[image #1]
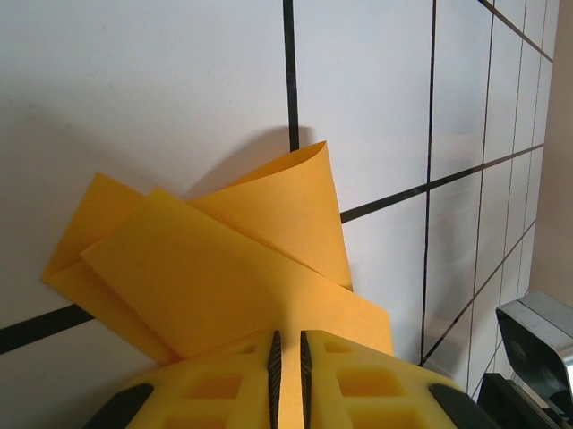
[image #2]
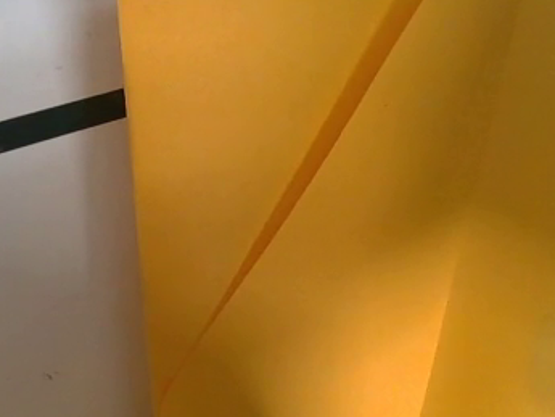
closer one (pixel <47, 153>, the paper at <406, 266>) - pixel <47, 153>
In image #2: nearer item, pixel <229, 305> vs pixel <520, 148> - pixel <229, 305>
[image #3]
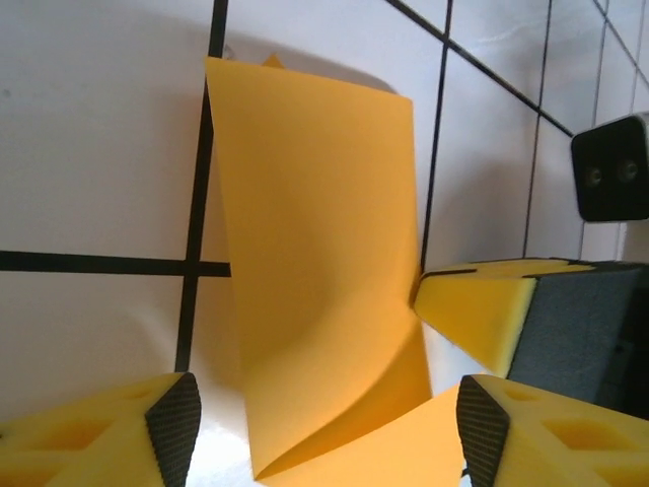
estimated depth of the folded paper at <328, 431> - 13.6 cm
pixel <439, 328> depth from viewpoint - 14.6 cm
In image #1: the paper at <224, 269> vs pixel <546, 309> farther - pixel <546, 309>
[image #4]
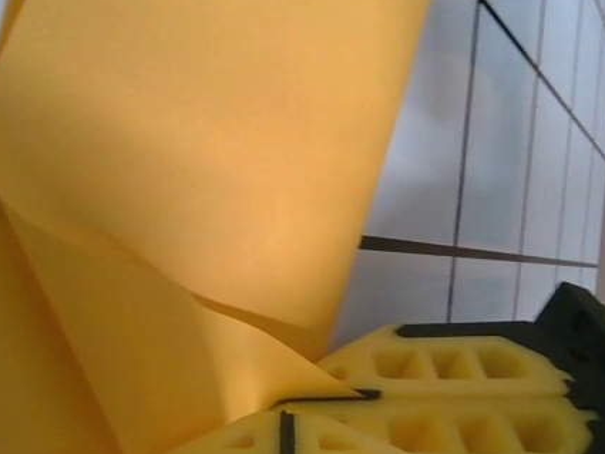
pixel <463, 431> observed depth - 11.3 cm
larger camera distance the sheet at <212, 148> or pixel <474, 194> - pixel <474, 194>
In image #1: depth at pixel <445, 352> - 22.9 cm
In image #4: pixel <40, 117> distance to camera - 7.8 cm
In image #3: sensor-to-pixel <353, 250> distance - 13.4 cm
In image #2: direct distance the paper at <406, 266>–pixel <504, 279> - 2.5 cm
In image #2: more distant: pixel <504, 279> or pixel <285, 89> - pixel <504, 279>
